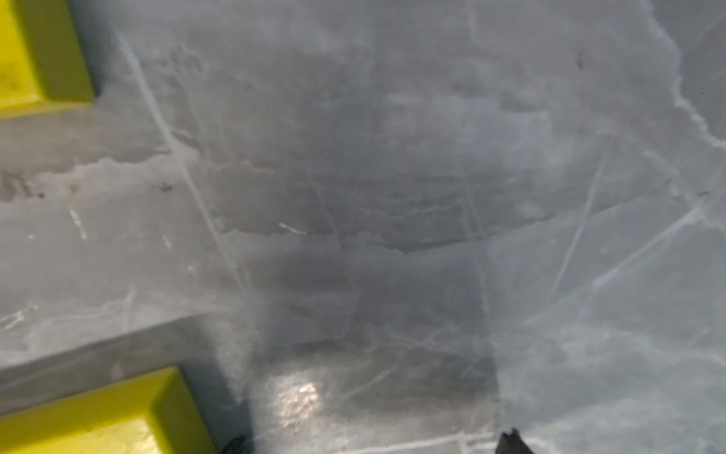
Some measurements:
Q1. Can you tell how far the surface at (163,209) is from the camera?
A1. About 82 mm from the camera.

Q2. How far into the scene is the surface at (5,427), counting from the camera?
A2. I'd say 85 mm.

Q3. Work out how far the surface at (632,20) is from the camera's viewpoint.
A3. Estimated at 78 mm.

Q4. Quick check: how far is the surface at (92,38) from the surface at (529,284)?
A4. Roughly 103 mm.

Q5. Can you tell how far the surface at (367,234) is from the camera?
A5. Roughly 86 mm from the viewpoint.

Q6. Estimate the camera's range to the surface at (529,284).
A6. I'd estimate 90 mm.

